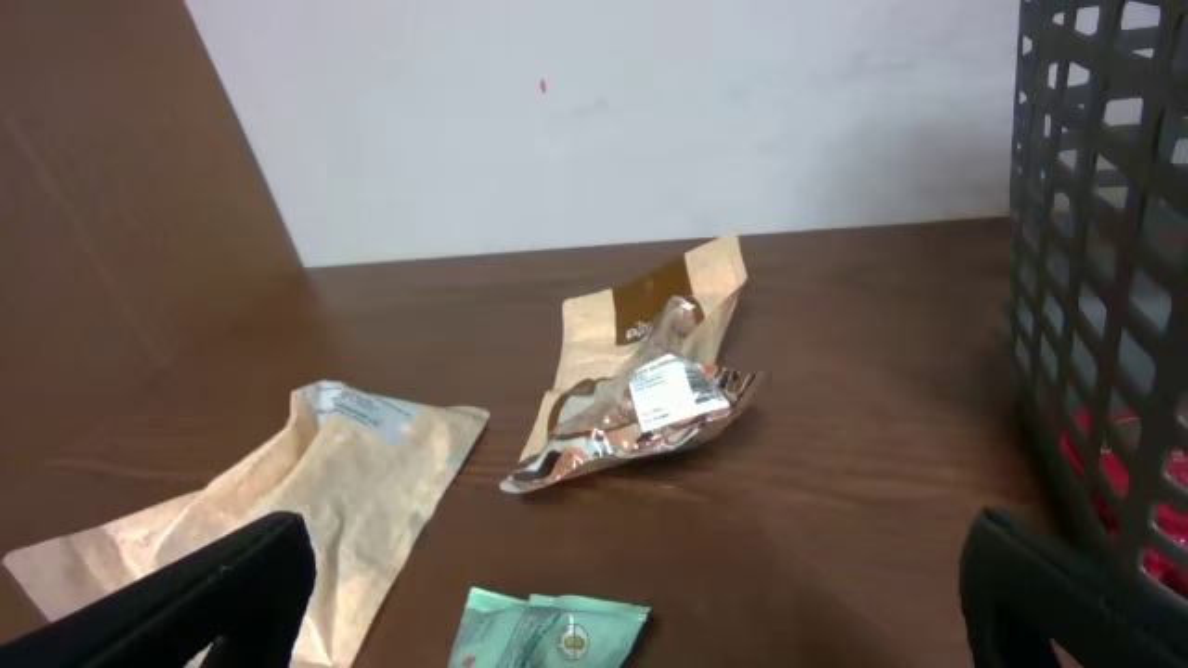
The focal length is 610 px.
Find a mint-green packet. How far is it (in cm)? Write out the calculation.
Position in the image: (546, 631)
Edge pixels: (461, 628), (641, 628)
Apparent size = 641 - 461 = 180 px
Physical size ≈ 7.5 cm
Depth = focal length * physical size / apparent size = 610 * 7.5 / 180 = 25.4 cm
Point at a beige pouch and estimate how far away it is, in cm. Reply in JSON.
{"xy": [357, 466], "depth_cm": 34.8}
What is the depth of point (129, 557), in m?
0.300
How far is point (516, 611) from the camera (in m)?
0.245
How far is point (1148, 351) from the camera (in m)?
0.176
